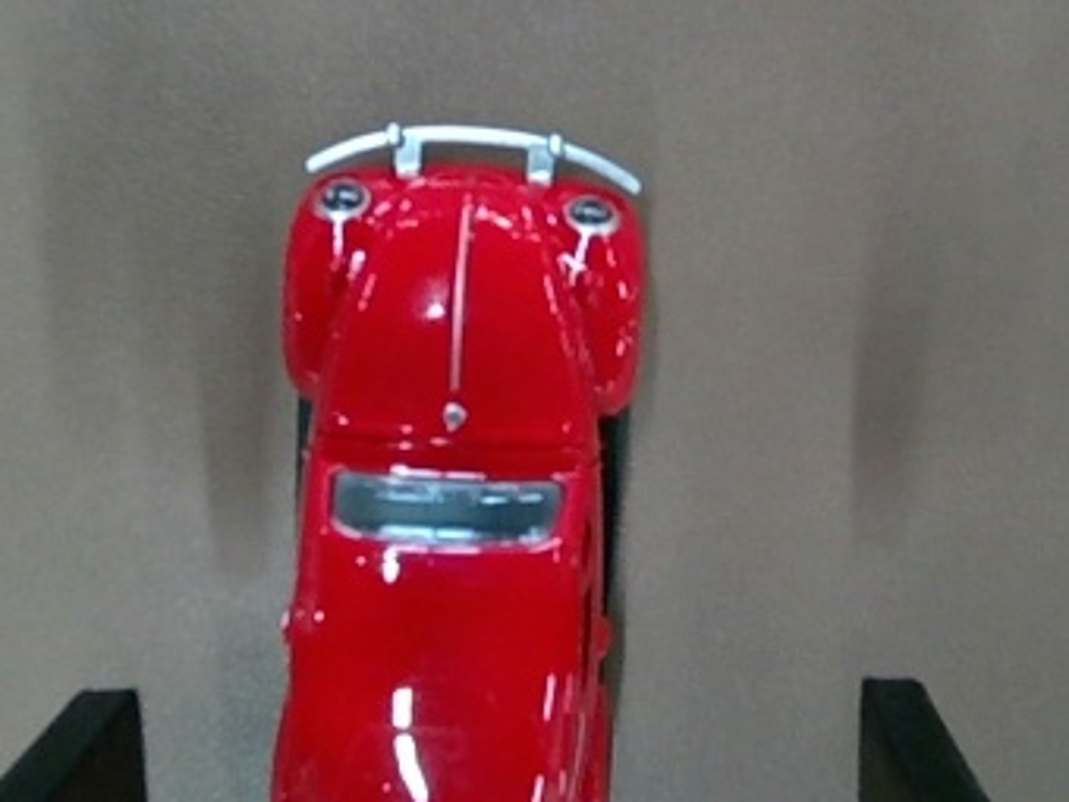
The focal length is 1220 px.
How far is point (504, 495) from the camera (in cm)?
14.1
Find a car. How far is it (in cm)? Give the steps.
Location: (466, 259)
Edge pixels: (298, 534), (609, 544)
Size in the image = sqrt((609 - 298)^2 + (544 - 534)^2) = 311 px
Actual size: about 3.7 cm
Depth = focal length * actual size / size in the image = 1220 * 3.7 / 311 = 14.5 cm
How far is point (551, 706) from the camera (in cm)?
14.3
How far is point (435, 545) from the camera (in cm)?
14.0
